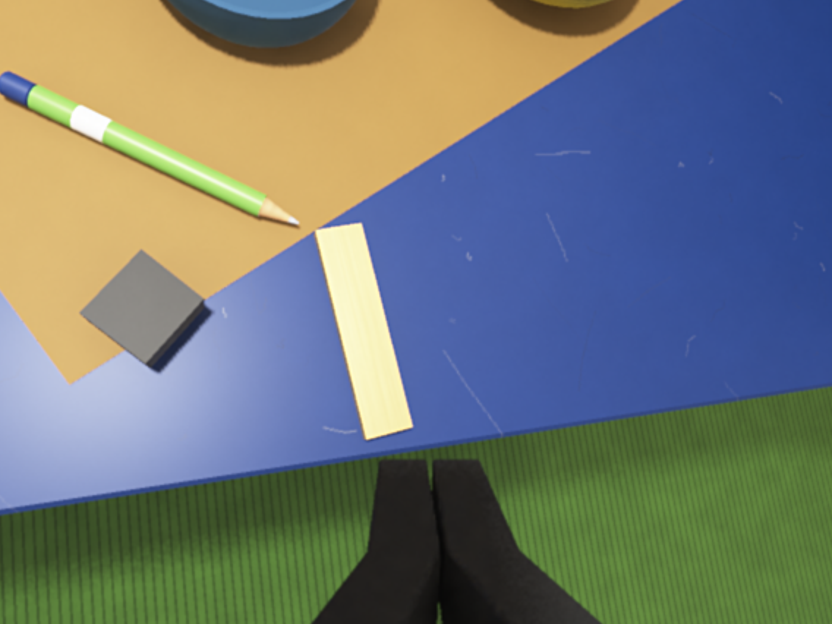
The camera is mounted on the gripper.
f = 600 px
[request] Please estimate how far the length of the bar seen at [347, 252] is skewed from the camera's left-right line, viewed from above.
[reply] 75 degrees.
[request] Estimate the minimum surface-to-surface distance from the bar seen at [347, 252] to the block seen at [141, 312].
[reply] 4.9 cm.
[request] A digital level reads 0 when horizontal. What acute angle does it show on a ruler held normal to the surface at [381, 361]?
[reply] 90 degrees.
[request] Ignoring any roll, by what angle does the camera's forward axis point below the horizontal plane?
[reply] 68 degrees.
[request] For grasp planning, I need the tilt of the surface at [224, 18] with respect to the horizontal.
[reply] 87 degrees.
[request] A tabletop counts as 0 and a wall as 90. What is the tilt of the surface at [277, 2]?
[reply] 0 degrees.
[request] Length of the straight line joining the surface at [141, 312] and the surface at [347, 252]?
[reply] 8.4 cm.
